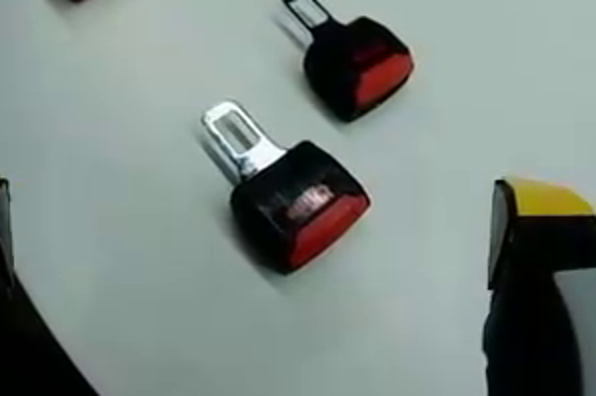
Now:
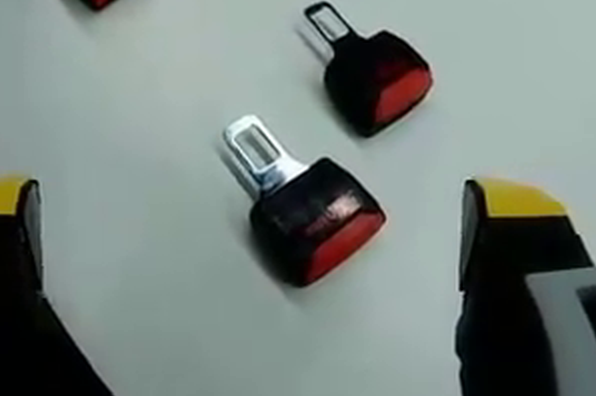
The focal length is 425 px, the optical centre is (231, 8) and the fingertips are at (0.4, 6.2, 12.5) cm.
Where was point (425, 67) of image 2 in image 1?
[405, 52]
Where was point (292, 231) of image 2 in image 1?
[274, 216]
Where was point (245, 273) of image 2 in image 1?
[226, 261]
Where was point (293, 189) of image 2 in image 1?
[273, 172]
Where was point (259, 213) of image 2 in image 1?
[239, 197]
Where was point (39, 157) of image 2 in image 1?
[17, 147]
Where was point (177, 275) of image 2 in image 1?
[156, 263]
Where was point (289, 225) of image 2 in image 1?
[270, 209]
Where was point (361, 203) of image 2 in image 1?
[344, 186]
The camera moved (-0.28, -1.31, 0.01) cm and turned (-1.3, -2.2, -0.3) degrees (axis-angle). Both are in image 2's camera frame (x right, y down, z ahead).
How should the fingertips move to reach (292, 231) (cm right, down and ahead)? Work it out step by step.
Same point in image 1: (274, 216)
Lens distortion: too large to triangulate
Depth by eye ≈ 16.4 cm
Right of the camera ≈ 2.6 cm
Down from the camera ≈ 9.6 cm
From the fingertips = (right, down, depth) - fingertips = (2.6, 9.6, 16.4) - (0.4, 6.2, 12.5) = (2.2, 3.4, 3.9) cm
Between the fingers? no
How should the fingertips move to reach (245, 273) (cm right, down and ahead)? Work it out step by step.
Same point in image 1: (226, 261)
Lens distortion: too large to triangulate
Depth by eye ≈ 17.1 cm
Right of the camera ≈ 0.6 cm
Down from the camera ≈ 12.4 cm
From the fingertips = (right, down, depth) - fingertips = (0.6, 12.4, 17.1) - (0.4, 6.2, 12.5) = (0.2, 6.2, 4.6) cm
Between the fingers? no
